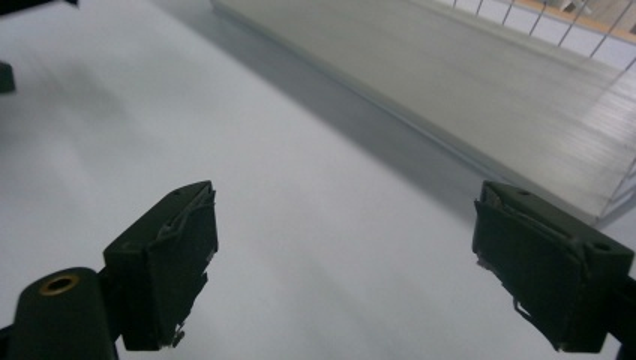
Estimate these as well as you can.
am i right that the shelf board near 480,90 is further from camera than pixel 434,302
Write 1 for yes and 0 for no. 1
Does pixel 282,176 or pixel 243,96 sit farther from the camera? I'd go with pixel 243,96.
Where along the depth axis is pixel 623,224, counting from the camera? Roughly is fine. The camera is 7 inches from pixel 623,224.
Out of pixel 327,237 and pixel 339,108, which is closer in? It's pixel 327,237.
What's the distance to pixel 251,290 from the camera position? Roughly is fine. Maybe 7 inches.
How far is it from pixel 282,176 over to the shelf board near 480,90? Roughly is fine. roughly 6 inches
